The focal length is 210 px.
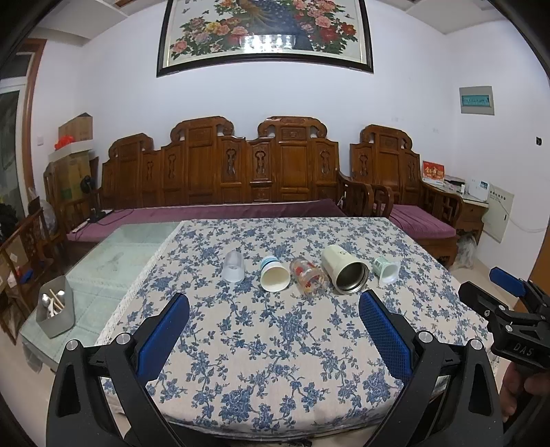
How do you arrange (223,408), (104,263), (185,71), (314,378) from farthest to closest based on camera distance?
(185,71) > (104,263) > (314,378) > (223,408)

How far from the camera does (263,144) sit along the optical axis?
4.844ft

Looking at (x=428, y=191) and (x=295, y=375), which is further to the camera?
(x=428, y=191)

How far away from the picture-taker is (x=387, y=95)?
1339mm

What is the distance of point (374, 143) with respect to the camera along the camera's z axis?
4.830 feet

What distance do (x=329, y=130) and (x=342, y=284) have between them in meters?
1.376

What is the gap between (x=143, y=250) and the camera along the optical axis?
0.670 metres

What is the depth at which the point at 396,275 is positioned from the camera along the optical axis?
50.3cm

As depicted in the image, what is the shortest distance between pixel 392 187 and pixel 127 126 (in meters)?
2.391

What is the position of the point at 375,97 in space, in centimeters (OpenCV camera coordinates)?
(84.9, -114.6, 135.4)

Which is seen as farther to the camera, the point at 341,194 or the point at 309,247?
the point at 341,194

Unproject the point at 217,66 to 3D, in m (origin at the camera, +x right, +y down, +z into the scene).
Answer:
(-0.453, -1.327, 1.245)

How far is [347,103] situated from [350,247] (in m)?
1.334

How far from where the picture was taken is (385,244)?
2.343ft

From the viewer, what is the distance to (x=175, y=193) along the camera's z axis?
60.24 inches

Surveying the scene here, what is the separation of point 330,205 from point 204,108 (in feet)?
4.032

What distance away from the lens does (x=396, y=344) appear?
0.066 meters
